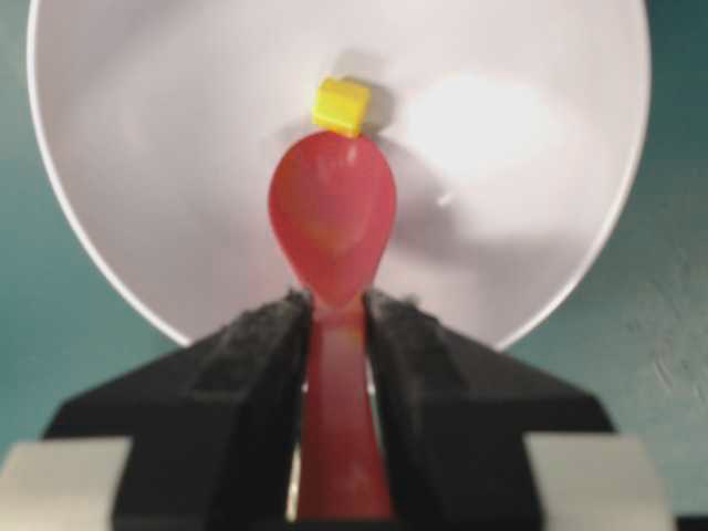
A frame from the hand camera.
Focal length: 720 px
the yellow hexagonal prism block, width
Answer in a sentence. The width across the yellow hexagonal prism block works out to 1.6 centimetres.
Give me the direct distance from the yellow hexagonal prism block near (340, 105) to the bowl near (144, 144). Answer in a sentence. From the yellow hexagonal prism block to the bowl it is 5.9 centimetres.
